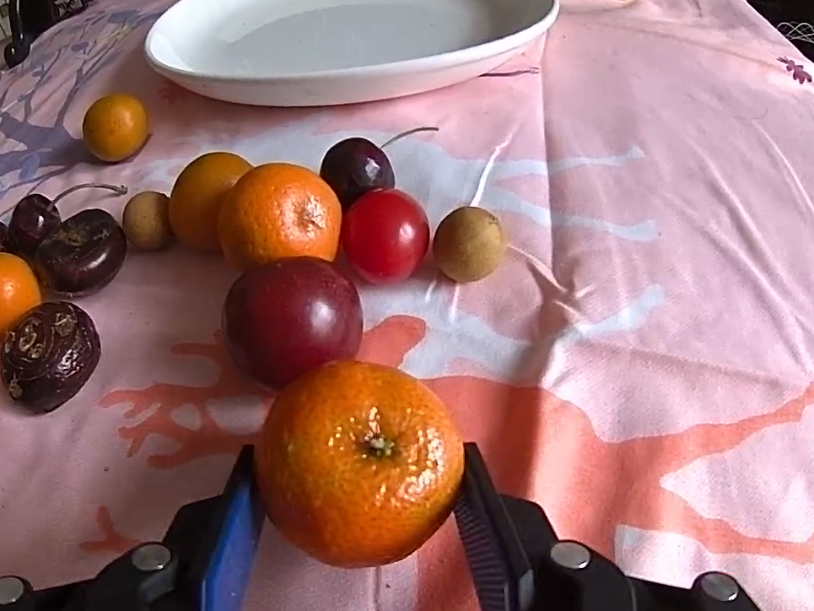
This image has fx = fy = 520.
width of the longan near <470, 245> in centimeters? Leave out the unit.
2.3
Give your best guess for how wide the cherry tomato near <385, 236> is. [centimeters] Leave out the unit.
2.8
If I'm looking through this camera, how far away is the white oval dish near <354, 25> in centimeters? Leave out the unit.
29.7
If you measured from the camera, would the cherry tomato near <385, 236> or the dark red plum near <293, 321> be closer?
dark red plum
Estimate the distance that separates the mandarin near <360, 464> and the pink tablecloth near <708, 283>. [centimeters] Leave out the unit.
14.6
